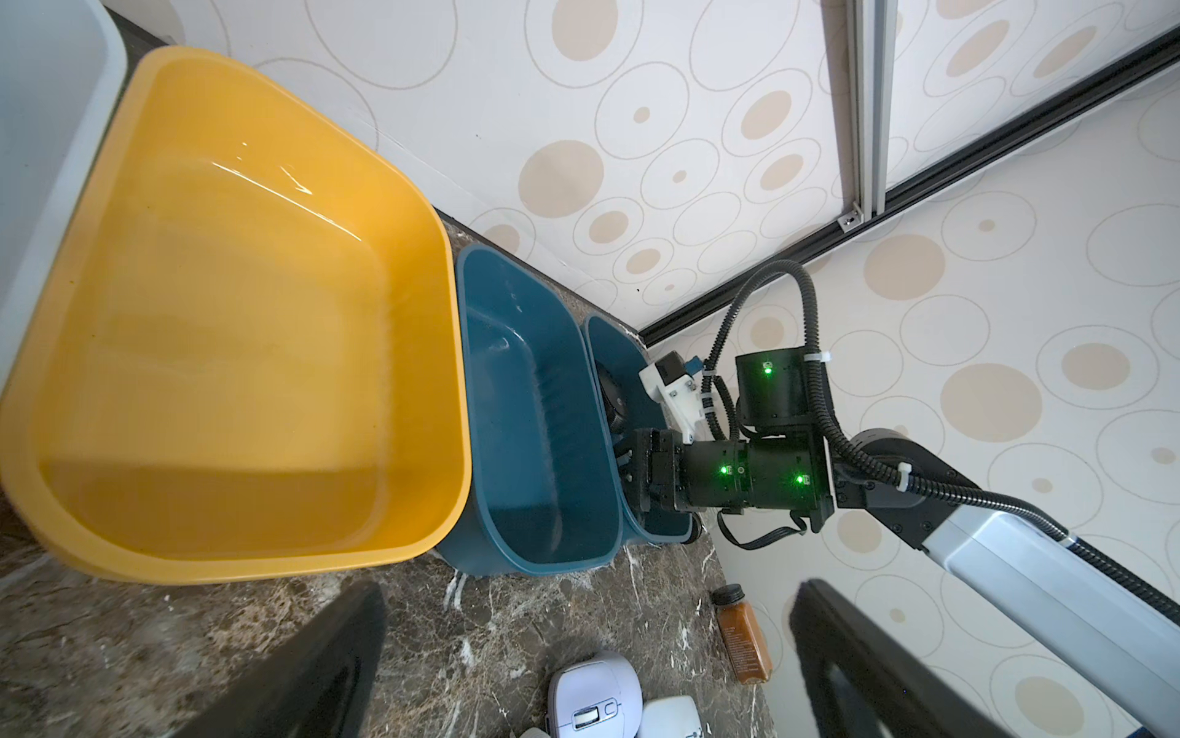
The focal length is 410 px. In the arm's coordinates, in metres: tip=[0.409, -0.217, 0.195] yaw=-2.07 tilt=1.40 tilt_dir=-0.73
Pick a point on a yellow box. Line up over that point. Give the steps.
Yellow box: pixel (235, 403)
Spot straight below the gripper: (233, 704)
Error right in the image ≈ -0.063 m
Error up in the image ≈ 0.108 m
Image right, in the arm's axes = (cos(yaw), sin(yaw)) = (cos(-2.07), sin(-2.07)) = (-0.479, -0.878)
Image up, in the arm's axes = (-sin(yaw), cos(yaw)) = (0.878, -0.479)
Move = error right × image right + error up × image up = -0.063 × (-0.479, -0.878) + 0.108 × (0.878, -0.479) = (0.125, 0.004) m
Target = tip + move = (0.409, -0.217) + (0.125, 0.004) = (0.534, -0.213) m
Length of the move = √(0.125² + 0.004²) = 0.125 m
Lined up to begin with (within 0.02 m)? 0.125 ≥ 0.02, so no
